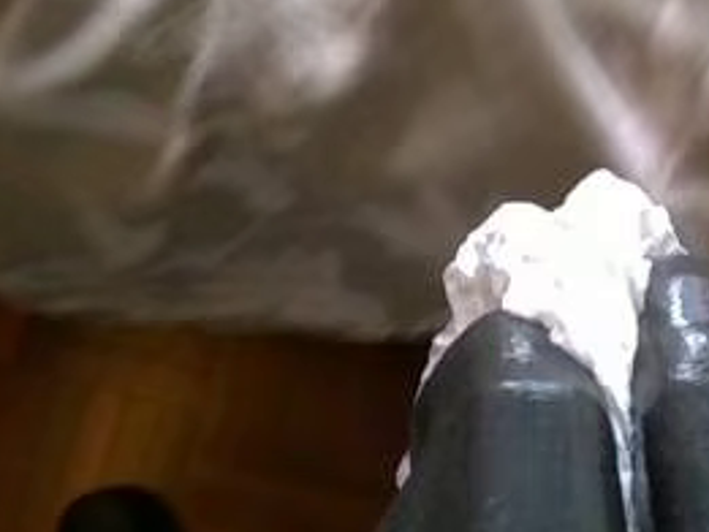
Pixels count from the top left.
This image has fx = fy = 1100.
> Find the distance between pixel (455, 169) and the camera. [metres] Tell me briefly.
From the lens, pixel (455, 169) is about 0.307 m away.
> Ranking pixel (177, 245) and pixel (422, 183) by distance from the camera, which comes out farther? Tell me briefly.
Of pixel (177, 245) and pixel (422, 183), the more remote from the camera is pixel (177, 245).
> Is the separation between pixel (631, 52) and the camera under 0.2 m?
no
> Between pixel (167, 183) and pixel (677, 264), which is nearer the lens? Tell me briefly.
Between pixel (167, 183) and pixel (677, 264), the nearer to the camera turns out to be pixel (677, 264).
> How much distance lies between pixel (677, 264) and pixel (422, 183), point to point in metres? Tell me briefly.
In the real scene, pixel (677, 264) and pixel (422, 183) are separated by 0.222 m, point to point.
